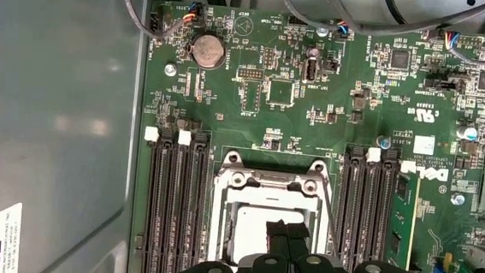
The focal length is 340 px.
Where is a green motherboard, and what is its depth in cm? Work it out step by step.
Location: (254, 83)
Edge pixels: (138, 147), (484, 172)
Size in the image = sqrt((484 - 138)**2 + (172 - 147)**2) = 347 px
True size ~ 22.7 cm
Distance = focal length * true size / size in the image = 340 * 22.7 / 347 = 22.2 cm
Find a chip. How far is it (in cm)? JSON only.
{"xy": [400, 56], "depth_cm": 21.6}
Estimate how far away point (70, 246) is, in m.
0.16
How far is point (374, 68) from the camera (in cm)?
21.7
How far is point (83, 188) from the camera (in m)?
0.16
